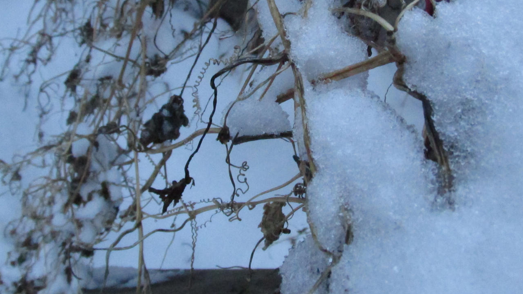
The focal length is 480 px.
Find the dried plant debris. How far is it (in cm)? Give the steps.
Position in the image: (165, 123)
Edge pixels: (143, 145), (183, 99)
Apparent size = √((183 - 143)² + (145 - 99)²) = 61 px
True size ≈ 4.2 cm
Distance from the camera = focal length × true size / apparent size = 480 × 4.2 / 61 = 33.0 cm
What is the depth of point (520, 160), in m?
0.20
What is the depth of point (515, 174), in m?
0.20
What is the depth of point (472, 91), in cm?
20.5
